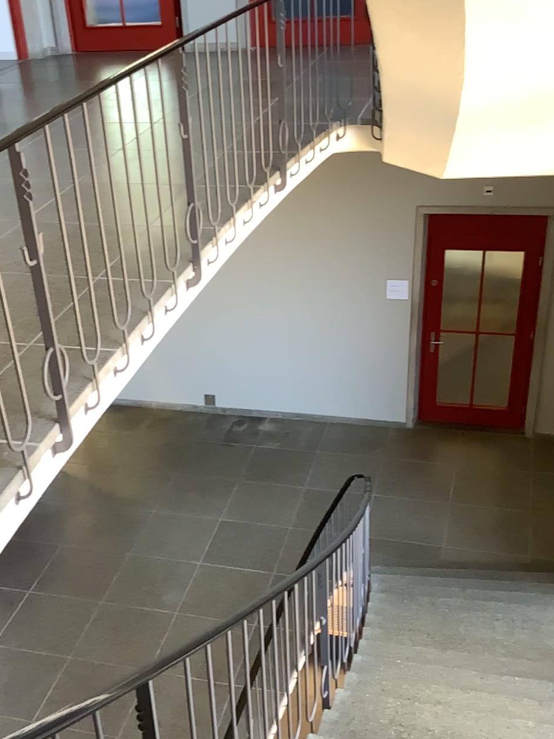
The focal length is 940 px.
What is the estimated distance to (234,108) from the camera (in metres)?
4.71

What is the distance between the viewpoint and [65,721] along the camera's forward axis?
72.5 inches

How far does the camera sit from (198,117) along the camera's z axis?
444 centimetres

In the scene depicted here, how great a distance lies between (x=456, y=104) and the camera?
4266 millimetres

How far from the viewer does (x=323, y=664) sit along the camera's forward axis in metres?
4.10

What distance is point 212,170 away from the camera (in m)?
4.58

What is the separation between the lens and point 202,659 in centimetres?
257

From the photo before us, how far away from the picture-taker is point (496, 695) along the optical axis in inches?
182

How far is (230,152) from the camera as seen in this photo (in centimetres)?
470

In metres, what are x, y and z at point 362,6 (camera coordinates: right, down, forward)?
(0.32, -1.34, 3.62)
